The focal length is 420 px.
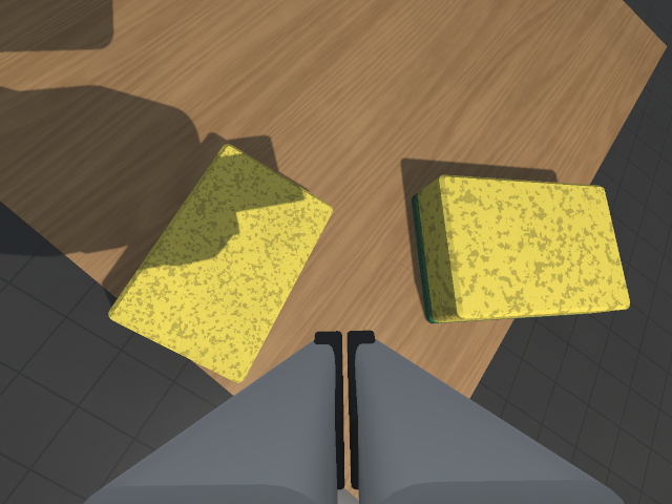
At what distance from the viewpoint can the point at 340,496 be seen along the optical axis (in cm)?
19.3

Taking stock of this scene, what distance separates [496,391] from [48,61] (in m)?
0.276

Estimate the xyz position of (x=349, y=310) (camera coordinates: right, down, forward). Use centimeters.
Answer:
(0.7, 2.9, 21.4)

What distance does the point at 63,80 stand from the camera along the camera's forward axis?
0.196m

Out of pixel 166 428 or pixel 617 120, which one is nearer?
pixel 166 428

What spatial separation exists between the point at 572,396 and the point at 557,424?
2.0 cm

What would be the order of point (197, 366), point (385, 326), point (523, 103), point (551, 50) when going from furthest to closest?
point (551, 50), point (523, 103), point (385, 326), point (197, 366)

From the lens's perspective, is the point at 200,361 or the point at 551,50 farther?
the point at 551,50

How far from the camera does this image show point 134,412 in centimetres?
17.5

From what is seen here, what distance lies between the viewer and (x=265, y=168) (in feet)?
0.629

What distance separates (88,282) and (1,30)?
0.405ft

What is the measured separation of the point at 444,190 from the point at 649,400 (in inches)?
7.60

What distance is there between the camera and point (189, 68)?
8.56 inches

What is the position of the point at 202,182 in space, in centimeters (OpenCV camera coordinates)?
(-5.7, -3.0, 18.1)

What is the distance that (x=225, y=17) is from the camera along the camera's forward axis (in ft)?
0.758

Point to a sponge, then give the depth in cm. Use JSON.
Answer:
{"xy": [225, 265], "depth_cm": 17.6}

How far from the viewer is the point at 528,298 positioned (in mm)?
212

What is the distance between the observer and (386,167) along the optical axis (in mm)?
241
